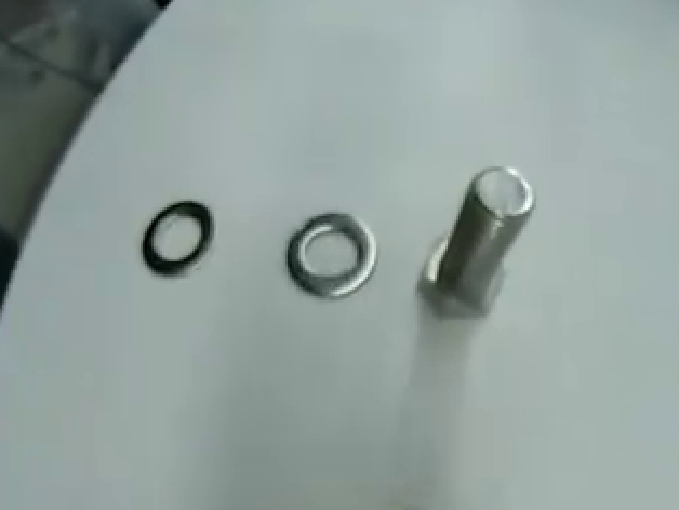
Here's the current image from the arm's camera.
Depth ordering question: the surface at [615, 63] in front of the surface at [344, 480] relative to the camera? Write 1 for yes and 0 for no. 0
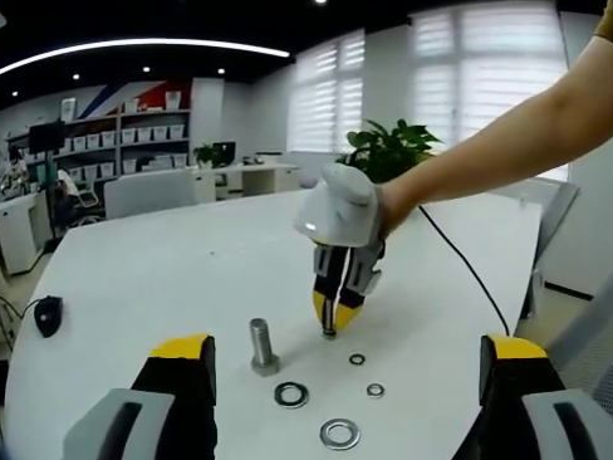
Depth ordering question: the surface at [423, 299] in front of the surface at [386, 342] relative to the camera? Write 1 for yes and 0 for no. 0
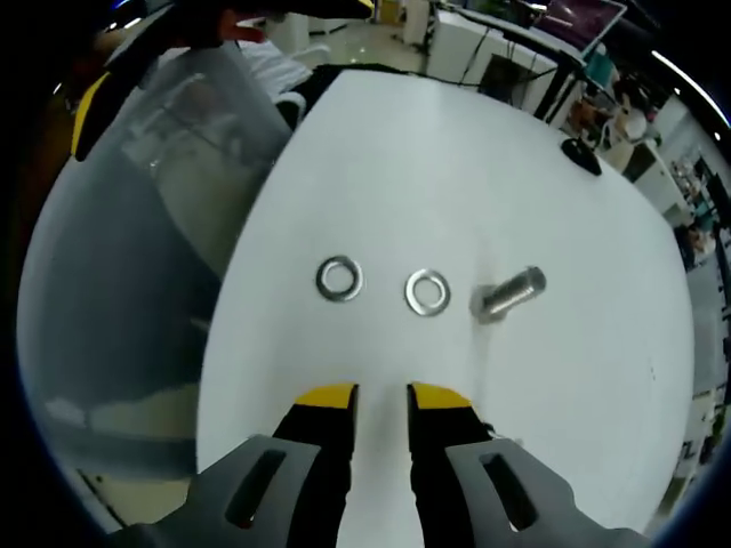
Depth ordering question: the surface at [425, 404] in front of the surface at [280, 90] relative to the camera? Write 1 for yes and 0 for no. 1
